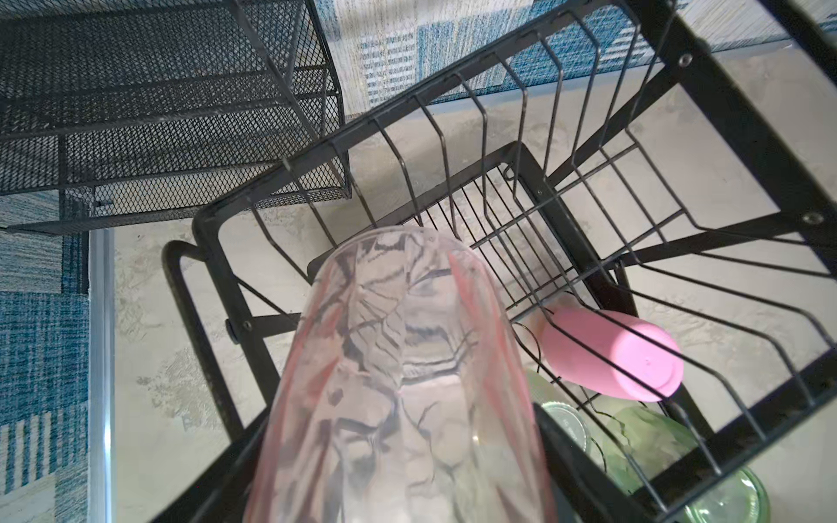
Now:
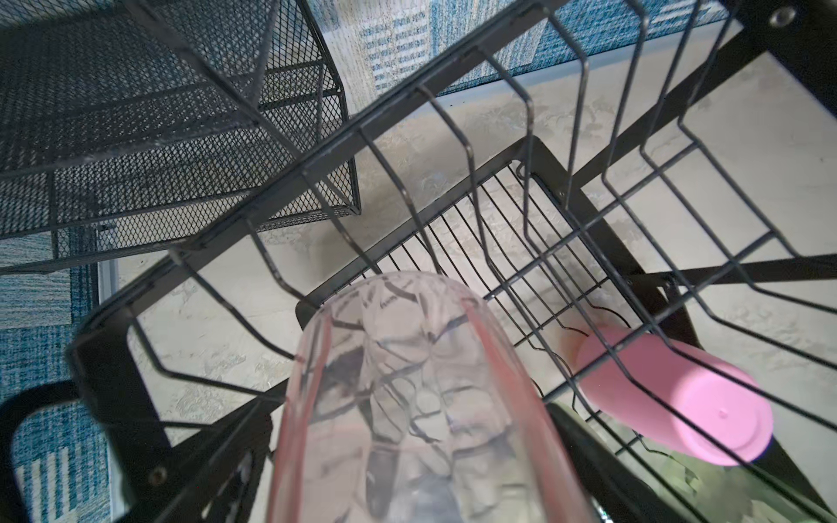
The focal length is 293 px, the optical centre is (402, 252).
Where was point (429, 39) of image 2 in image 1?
[416, 56]
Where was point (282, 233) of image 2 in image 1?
[276, 216]
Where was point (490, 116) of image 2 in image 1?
[466, 125]
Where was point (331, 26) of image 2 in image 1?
[333, 38]
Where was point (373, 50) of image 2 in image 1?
[368, 61]
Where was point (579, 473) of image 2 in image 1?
on the gripper
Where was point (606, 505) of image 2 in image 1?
on the gripper
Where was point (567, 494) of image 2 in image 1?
on the gripper
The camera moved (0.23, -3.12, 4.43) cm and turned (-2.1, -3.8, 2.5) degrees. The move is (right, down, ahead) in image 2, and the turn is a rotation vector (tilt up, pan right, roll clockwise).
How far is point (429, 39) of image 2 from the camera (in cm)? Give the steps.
Match in image 1: (416, 56)
Lens distortion: small, but non-square pixels can throw off triangulation
Estimated depth ≈ 30.4 cm
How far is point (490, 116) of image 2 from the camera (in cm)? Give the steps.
Match in image 1: (466, 125)
Lens distortion: small
Corrected for the turn = (466, 125) rotated by (2.1, 3.8, -2.5) degrees = (482, 107)
Shift in y = 107 - 116 = -9 px, too small to triangulate
Estimated depth ≈ 35.5 cm
